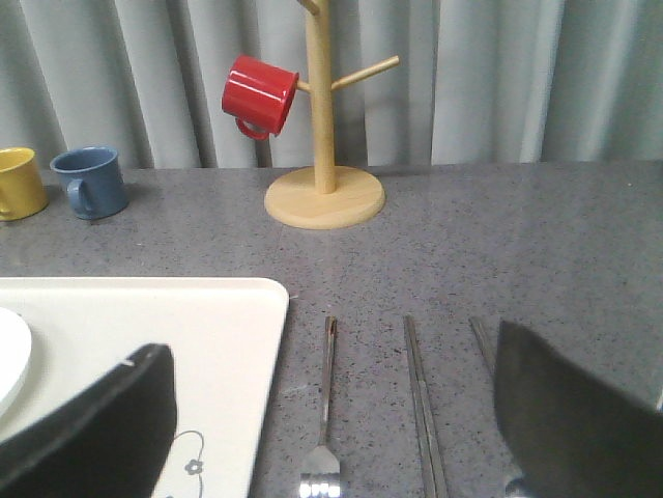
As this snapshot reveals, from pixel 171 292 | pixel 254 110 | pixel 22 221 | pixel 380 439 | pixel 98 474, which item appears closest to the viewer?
pixel 98 474

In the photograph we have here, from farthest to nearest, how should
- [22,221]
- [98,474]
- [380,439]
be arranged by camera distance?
[22,221] → [380,439] → [98,474]

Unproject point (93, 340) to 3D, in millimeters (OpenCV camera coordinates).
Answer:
(-198, 88, 435)

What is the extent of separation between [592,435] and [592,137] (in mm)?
704

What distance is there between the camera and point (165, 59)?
0.684m

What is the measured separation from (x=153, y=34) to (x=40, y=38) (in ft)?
0.488

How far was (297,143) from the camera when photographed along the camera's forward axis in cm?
73.9

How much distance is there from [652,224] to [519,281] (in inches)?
7.54

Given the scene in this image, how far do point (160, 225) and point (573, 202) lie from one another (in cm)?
48.4

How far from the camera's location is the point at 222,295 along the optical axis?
0.480 meters

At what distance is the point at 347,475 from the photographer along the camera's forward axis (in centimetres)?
32.5

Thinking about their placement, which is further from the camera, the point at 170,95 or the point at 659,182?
the point at 170,95

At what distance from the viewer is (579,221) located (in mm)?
565

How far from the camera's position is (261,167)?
75.5 centimetres

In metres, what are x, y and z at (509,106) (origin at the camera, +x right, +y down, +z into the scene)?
(0.239, -0.172, 0.677)

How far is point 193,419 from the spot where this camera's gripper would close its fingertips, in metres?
0.284

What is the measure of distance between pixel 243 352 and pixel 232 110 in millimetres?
281

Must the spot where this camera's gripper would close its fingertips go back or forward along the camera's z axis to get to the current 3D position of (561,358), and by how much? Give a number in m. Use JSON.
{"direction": "back", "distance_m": 0.017}

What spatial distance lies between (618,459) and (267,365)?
0.351 m

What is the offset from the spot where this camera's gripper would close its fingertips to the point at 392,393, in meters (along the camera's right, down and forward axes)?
(0.044, 0.083, 0.261)

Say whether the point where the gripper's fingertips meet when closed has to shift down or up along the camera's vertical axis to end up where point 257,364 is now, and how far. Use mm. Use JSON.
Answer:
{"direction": "down", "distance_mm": 69}

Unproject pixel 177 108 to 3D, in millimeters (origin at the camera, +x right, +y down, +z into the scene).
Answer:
(-211, -180, 718)

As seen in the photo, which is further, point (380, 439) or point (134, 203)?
point (134, 203)

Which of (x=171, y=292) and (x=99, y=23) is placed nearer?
(x=171, y=292)

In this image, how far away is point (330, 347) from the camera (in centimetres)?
41.7

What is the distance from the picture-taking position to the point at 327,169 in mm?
624

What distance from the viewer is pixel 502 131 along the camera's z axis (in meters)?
0.696
